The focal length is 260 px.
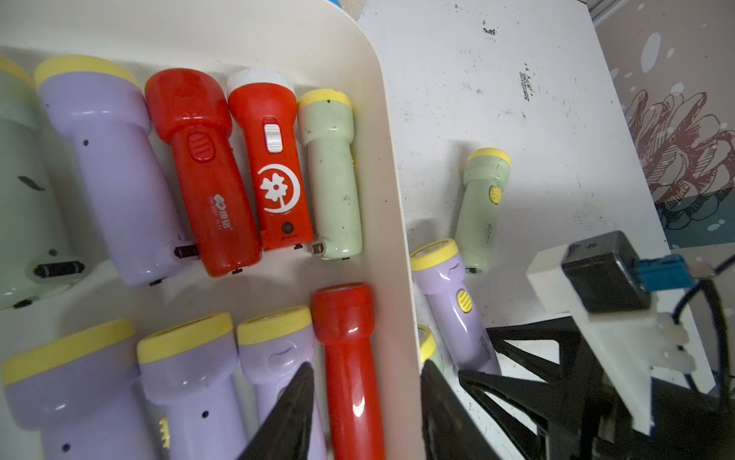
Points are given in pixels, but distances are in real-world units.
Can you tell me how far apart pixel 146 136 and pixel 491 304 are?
0.324 metres

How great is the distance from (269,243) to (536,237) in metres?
0.323

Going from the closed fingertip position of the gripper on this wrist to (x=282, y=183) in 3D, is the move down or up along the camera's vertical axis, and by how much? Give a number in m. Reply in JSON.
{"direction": "up", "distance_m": 0.078}

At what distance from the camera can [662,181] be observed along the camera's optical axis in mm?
518

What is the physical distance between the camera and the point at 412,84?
29.9 centimetres

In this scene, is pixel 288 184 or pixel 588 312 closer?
pixel 588 312

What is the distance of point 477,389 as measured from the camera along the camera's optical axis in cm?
20.5

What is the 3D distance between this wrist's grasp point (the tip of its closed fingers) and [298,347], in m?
0.071

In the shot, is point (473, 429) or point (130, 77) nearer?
point (473, 429)

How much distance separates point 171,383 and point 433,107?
0.323m

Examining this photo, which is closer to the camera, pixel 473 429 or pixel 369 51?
pixel 473 429

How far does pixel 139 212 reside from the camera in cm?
14.4

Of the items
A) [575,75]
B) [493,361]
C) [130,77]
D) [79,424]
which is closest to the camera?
[79,424]

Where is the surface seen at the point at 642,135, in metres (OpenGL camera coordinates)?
(0.579, 0.174, -0.537)

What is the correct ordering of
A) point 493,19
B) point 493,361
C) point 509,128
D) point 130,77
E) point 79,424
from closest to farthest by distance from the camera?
1. point 79,424
2. point 130,77
3. point 493,361
4. point 509,128
5. point 493,19

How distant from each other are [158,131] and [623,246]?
0.266 meters

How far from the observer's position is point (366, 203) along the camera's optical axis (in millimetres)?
198

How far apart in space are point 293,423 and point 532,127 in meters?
0.445

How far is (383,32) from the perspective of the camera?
0.299m

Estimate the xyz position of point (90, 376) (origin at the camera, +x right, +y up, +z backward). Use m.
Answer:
(-0.126, -0.065, -0.118)

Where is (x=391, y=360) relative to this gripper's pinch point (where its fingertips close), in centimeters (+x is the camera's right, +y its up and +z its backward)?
(1.7, -3.2, -7.2)

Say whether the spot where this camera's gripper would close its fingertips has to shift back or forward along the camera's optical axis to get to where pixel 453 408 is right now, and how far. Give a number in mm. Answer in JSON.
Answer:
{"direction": "back", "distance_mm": 24}

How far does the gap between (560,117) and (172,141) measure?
0.512 metres

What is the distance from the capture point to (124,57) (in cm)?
18.4

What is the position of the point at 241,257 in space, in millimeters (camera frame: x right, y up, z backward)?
(-77, -19, -160)

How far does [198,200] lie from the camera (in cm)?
15.5

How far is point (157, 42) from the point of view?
183mm
